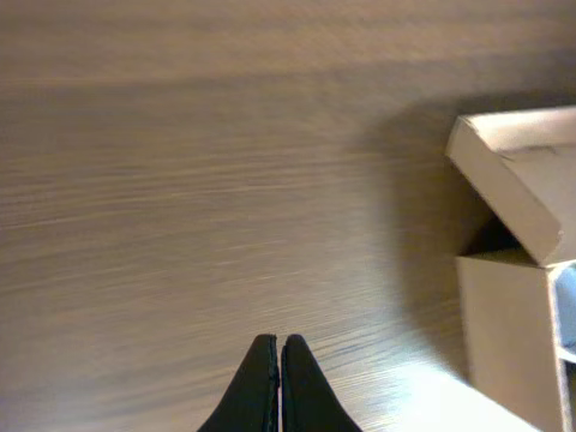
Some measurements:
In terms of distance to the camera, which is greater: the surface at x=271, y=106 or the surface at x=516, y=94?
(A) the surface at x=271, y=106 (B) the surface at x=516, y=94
B
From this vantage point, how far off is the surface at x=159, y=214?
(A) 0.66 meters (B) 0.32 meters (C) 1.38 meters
B
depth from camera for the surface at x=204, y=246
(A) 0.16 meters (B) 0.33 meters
B
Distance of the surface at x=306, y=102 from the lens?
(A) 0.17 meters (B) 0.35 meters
B
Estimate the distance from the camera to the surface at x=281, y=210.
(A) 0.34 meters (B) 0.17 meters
A
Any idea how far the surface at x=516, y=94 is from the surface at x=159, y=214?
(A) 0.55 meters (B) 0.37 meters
B
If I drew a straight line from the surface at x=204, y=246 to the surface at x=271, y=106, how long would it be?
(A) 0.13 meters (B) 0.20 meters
A
